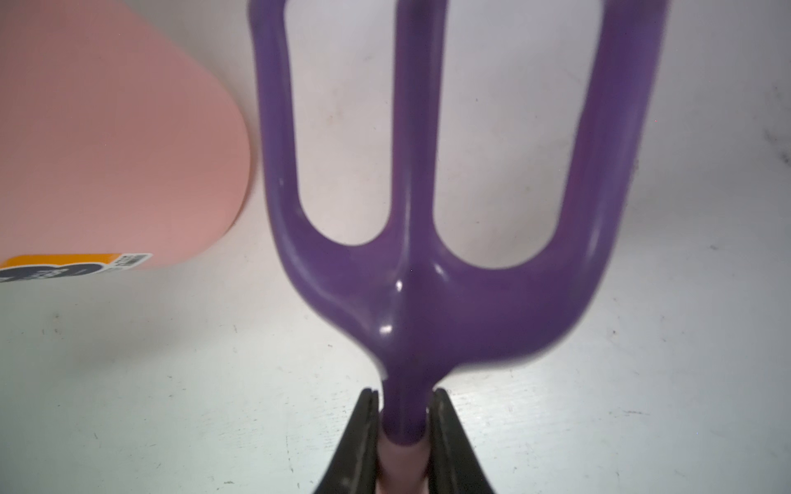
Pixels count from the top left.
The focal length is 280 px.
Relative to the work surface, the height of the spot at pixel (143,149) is 9.4 centimeters.
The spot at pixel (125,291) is 0.0 centimeters above the work surface.
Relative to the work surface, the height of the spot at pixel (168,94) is 8.6 centimeters.
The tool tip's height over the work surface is 11.4 centimeters.
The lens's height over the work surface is 20.8 centimeters.
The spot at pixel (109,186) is 10.4 centimeters above the work surface.
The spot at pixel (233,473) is 0.0 centimeters above the work surface.
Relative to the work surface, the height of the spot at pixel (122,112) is 10.7 centimeters.
